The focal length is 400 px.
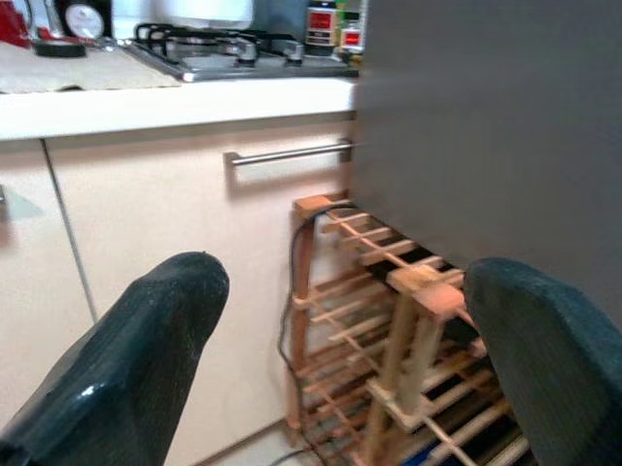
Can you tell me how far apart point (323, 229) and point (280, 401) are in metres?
0.453

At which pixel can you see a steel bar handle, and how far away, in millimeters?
(287,154), 534 millimeters

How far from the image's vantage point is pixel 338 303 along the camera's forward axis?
698 mm

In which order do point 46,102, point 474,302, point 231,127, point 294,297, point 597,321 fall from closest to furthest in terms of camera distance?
point 597,321
point 474,302
point 46,102
point 231,127
point 294,297

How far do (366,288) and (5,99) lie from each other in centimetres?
55.5

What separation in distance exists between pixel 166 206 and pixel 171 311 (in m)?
0.454

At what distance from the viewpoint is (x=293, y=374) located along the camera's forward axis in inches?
30.81

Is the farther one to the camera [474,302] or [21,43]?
[21,43]

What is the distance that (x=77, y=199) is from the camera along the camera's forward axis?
43.3cm

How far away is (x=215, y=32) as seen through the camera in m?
0.736

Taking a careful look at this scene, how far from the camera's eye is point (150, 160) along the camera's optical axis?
456mm

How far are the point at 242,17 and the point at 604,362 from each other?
832 millimetres

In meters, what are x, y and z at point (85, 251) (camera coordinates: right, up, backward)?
(-0.271, -0.019, -0.462)

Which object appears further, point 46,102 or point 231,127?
point 231,127

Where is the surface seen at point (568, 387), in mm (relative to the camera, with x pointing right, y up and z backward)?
(42, -25, -65)

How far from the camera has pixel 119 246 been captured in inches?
18.96

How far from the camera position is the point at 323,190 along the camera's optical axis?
2.023 feet

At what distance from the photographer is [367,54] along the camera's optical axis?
1.653ft
